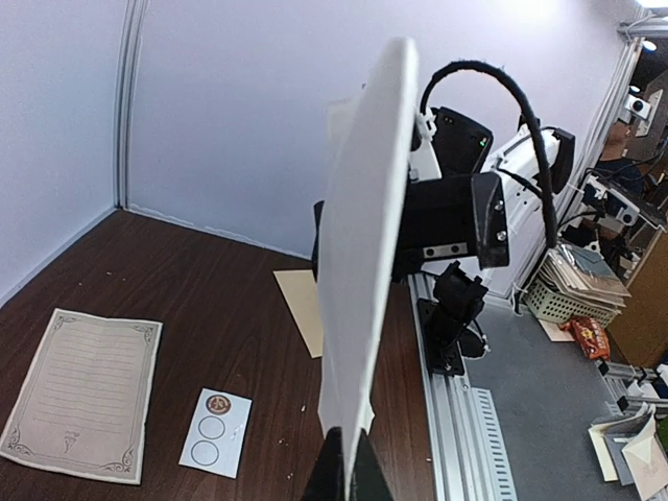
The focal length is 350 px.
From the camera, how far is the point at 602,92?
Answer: Around 0.559 m
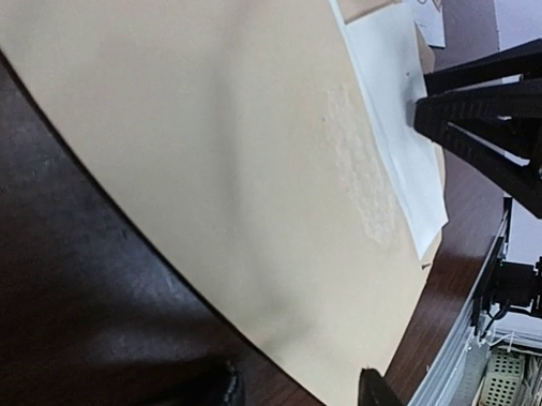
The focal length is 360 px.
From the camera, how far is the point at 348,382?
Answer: Around 0.145 m
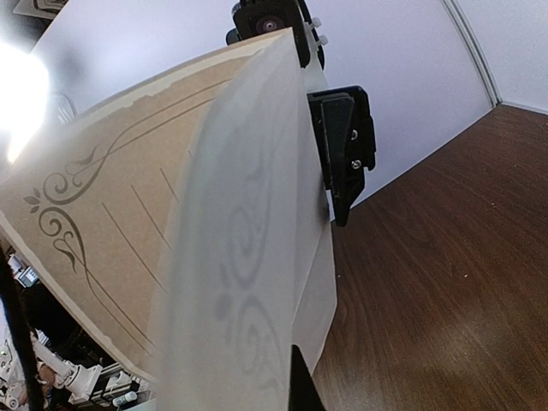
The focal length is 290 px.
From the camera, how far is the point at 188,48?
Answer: Around 0.595 m
